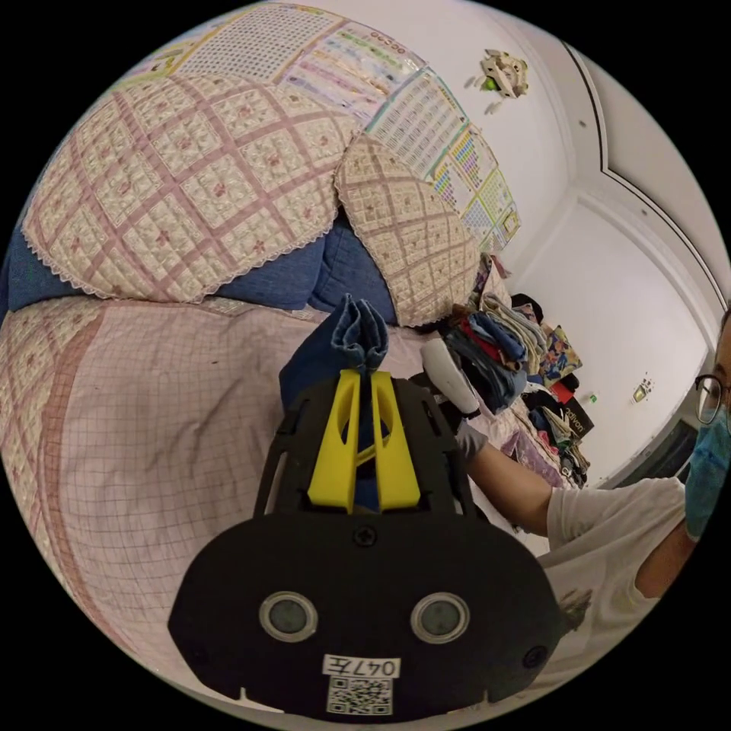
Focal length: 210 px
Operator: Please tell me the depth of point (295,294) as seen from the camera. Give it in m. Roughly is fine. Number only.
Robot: 0.61
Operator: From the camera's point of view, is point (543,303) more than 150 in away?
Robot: no
